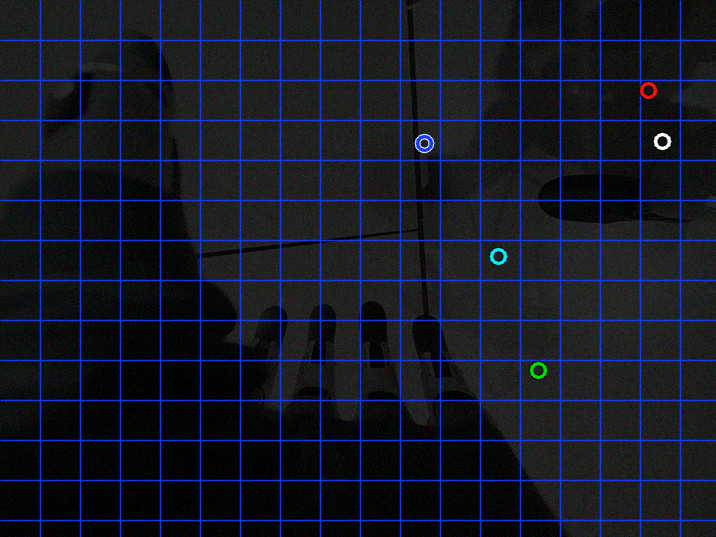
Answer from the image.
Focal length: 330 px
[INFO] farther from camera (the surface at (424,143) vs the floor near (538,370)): the surface at (424,143)
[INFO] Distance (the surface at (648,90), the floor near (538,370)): 0.491 meters
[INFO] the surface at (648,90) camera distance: 0.501 meters
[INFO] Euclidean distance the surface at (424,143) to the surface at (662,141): 0.393 meters
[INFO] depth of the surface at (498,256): 0.656 meters
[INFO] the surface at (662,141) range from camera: 0.494 meters
